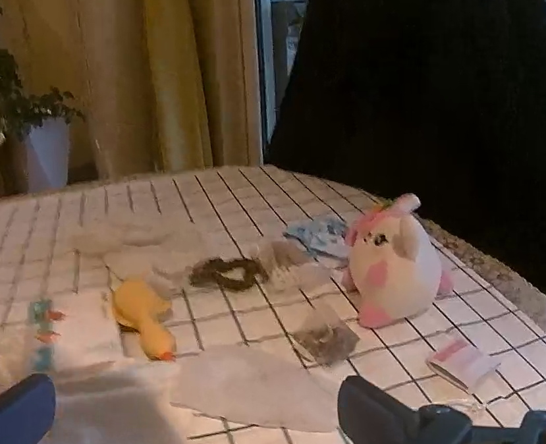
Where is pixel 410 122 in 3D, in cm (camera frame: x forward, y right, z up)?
(77.6, 22.8, 16.5)

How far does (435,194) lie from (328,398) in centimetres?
48.1

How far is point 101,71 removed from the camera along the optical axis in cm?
176.9

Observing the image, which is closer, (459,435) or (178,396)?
(459,435)

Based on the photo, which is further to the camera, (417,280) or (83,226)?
(83,226)

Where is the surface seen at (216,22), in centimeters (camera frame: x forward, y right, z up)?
(169.1, -18.7, 73.6)

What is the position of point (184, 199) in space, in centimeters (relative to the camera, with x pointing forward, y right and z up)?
(72.4, -13.1, 3.3)

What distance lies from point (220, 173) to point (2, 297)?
440 mm

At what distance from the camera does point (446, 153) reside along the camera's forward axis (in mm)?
739

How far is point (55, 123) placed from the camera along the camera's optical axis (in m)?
1.782

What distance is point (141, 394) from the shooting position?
0.347m

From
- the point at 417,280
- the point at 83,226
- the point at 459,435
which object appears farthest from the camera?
the point at 83,226

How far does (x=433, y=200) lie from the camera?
0.745 meters

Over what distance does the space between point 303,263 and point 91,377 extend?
239mm

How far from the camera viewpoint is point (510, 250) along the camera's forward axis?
68.4cm

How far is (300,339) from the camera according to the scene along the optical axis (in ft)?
1.358

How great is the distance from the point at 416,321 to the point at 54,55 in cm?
189.9

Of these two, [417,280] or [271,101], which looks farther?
[271,101]

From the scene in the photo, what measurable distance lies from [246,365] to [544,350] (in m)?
0.272

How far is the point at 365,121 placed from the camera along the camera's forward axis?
0.834m

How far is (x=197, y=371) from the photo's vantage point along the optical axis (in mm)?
377

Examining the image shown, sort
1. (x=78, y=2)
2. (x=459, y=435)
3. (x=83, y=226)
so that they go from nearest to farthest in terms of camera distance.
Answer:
(x=459, y=435) < (x=83, y=226) < (x=78, y=2)

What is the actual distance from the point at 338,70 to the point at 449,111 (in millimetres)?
228
